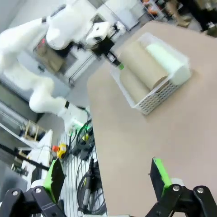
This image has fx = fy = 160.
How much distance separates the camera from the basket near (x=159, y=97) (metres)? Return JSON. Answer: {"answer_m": 0.466}
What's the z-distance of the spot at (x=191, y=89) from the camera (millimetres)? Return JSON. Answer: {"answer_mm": 425}
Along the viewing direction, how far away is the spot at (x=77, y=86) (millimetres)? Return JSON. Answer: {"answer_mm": 3983}
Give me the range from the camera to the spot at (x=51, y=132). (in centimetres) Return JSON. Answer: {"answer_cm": 132.0}
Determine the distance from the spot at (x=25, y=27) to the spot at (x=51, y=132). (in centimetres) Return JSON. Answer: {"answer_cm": 91.9}
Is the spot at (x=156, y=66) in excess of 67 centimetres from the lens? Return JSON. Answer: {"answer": false}
